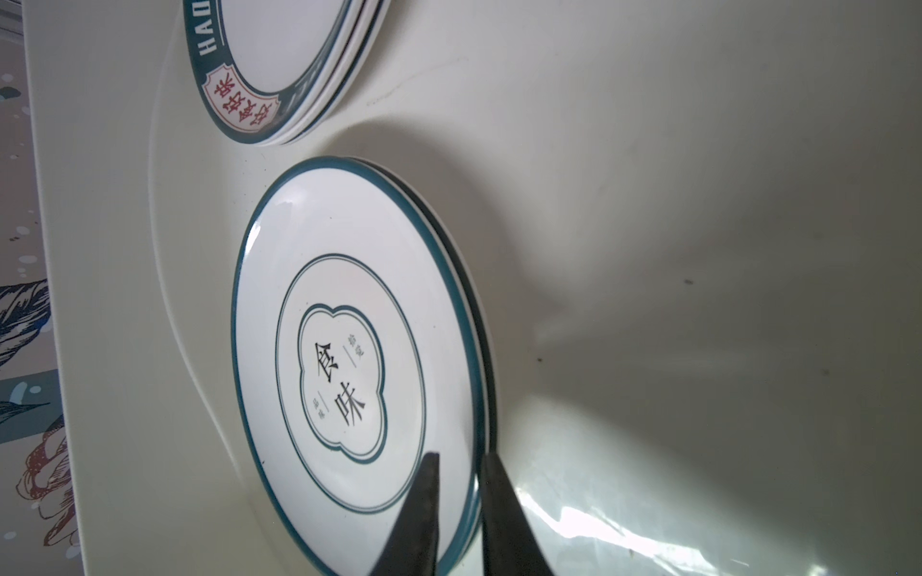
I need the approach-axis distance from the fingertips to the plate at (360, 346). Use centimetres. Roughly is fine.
6 centimetres

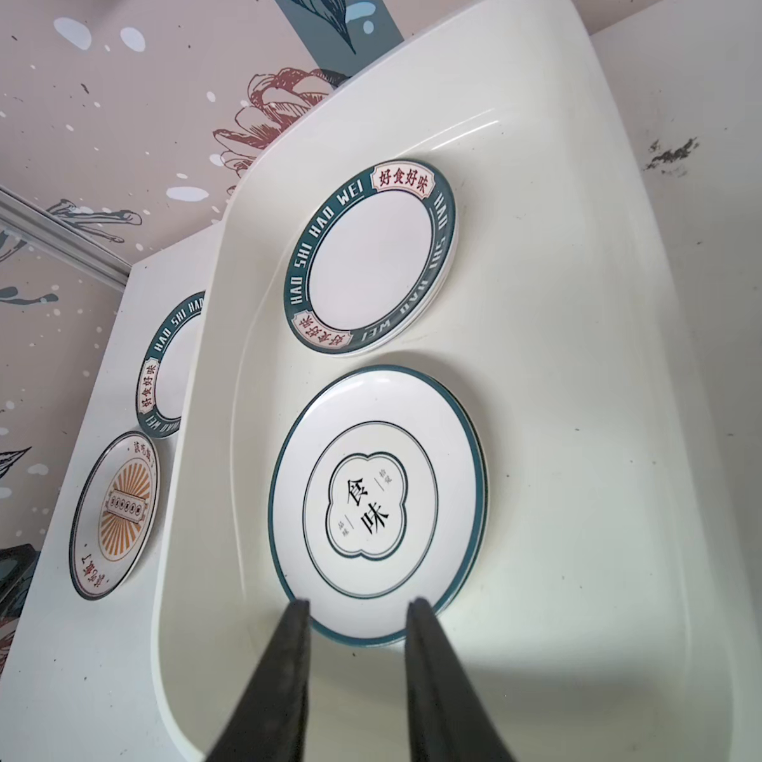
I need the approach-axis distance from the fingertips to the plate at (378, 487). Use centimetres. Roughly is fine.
18 centimetres

